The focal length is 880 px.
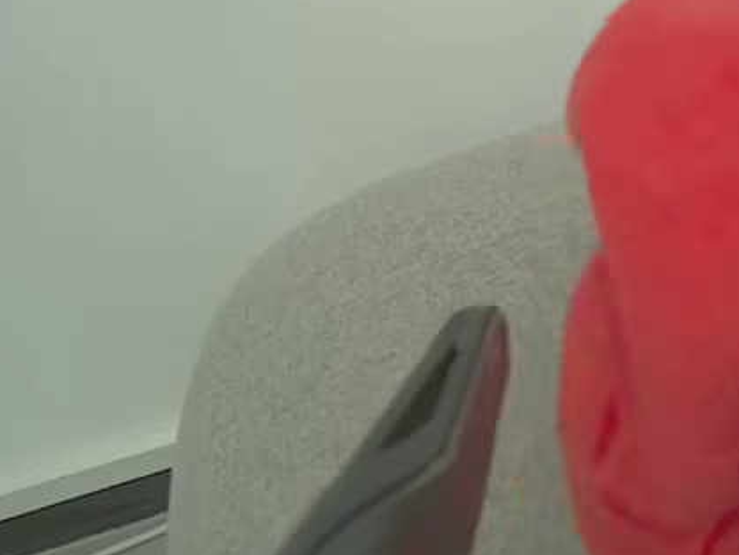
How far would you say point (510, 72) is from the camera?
0.478m

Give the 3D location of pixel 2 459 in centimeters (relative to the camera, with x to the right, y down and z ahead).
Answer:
(-20.4, 10.5, 58.9)

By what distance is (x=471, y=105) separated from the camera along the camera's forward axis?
493 mm

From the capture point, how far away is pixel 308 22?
0.456 metres

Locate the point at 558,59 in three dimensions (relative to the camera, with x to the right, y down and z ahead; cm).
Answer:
(10.0, -11.9, 47.0)

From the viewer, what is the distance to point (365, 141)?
20.00 inches

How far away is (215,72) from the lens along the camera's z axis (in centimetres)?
47.2

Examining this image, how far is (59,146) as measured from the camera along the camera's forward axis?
0.493 meters

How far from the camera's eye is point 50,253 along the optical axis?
21.25 inches

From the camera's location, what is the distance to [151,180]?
1.686ft

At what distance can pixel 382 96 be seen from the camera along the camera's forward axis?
489mm

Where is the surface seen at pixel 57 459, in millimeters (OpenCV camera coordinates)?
(-171, 104, 577)
